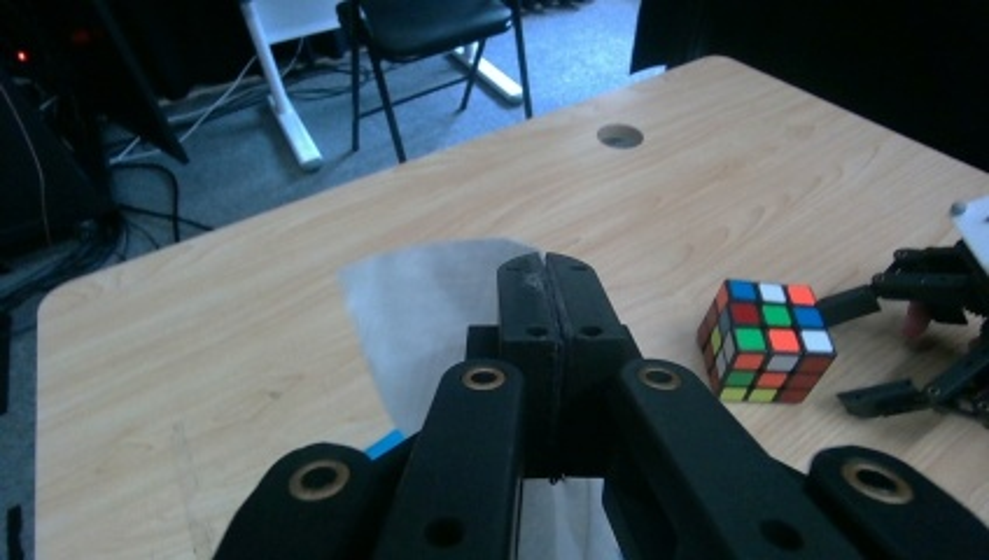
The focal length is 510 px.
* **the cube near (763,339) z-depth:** 30 cm
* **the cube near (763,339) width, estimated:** 8 cm
